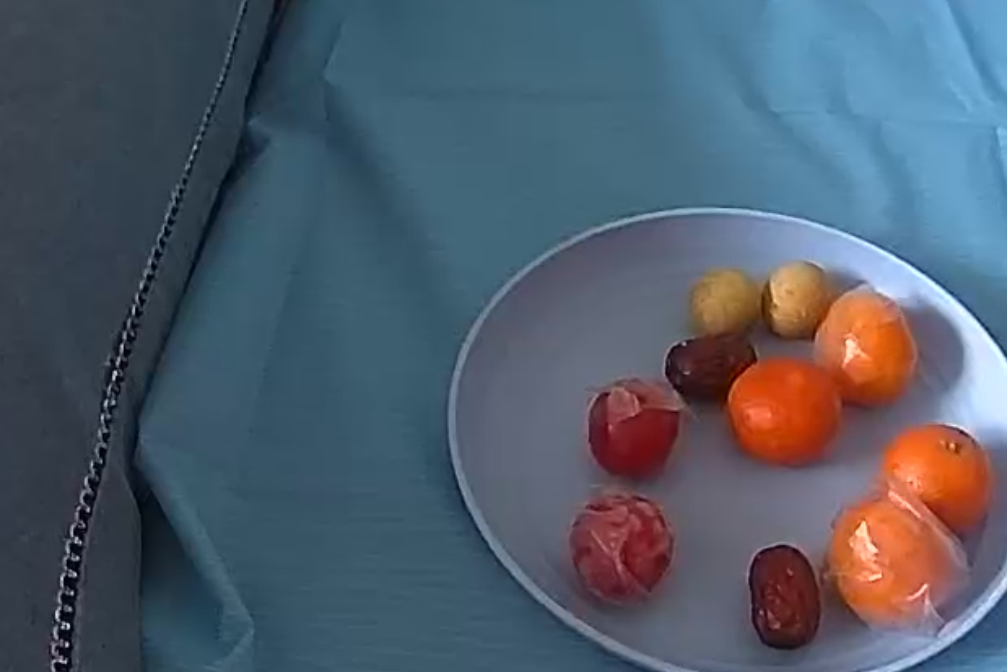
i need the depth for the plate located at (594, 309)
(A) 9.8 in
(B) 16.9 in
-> (B) 16.9 in
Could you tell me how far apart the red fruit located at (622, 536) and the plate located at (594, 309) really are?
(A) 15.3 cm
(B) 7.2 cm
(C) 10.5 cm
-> (C) 10.5 cm
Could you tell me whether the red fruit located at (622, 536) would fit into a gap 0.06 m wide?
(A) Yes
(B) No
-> (A) Yes
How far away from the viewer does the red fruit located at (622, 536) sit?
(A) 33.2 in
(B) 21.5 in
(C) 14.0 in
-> (C) 14.0 in
